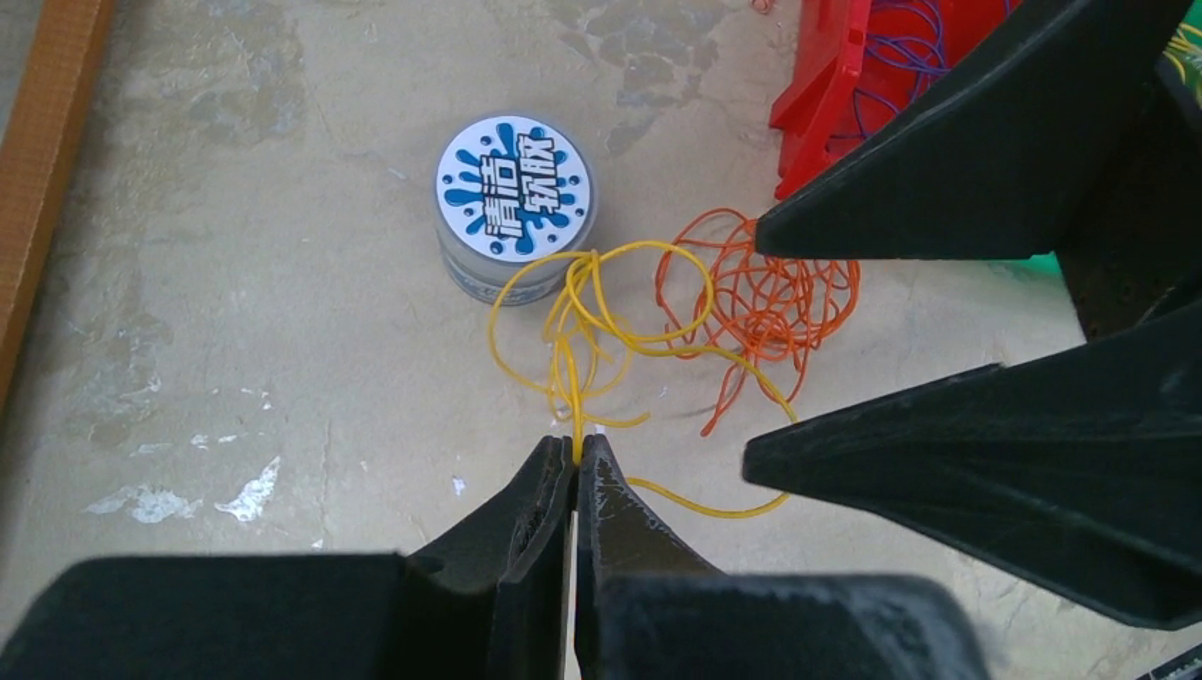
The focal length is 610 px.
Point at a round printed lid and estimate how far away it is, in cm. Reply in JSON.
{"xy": [510, 183], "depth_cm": 23.2}
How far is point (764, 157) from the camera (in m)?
0.336
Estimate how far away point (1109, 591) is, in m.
0.111
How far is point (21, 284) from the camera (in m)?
0.233
